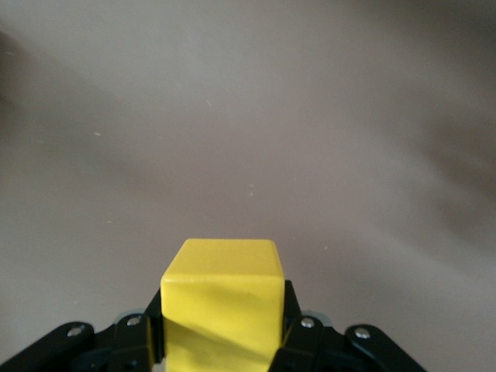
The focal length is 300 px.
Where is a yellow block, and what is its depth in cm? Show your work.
Position in the image: (222, 286)
Opposite edges: (162, 305), (283, 305)
Span in pixels = 283 − 162 = 121 px
True span ≈ 5.0 cm
Distance from the camera = focal length × true span / span in pixels = 300 × 5.0 / 121 = 12.4 cm
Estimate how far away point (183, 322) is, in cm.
12.4
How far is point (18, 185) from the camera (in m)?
0.521
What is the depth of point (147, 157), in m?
0.492
